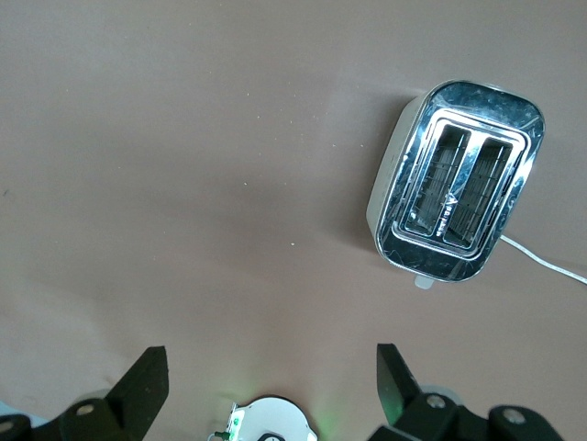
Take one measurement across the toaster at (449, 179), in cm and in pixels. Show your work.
Physical size ≈ 24.3 cm
Edges: (411, 271), (489, 85)
Size in pixels = √((489 − 411)² + (271 − 85)²) = 202 px
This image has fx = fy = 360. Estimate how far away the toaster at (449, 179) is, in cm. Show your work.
Distance = focal length × physical size / size in pixels = 360 × 24.3 / 202 = 43.3 cm
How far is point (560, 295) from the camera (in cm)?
62.7
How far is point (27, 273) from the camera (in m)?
0.740
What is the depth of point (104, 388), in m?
0.785
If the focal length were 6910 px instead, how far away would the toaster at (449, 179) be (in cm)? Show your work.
Distance = focal length × physical size / size in pixels = 6910 × 24.3 / 202 = 831.3 cm
